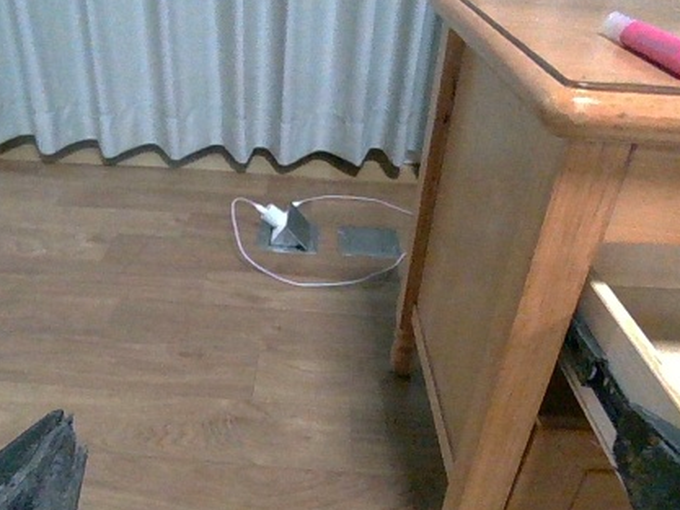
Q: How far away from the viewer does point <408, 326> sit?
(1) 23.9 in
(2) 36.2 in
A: (2)
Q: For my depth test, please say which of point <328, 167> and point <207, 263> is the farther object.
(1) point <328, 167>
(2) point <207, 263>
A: (1)
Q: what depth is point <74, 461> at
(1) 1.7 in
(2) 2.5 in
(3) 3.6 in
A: (3)
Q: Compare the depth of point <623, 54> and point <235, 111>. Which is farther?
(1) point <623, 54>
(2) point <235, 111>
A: (2)
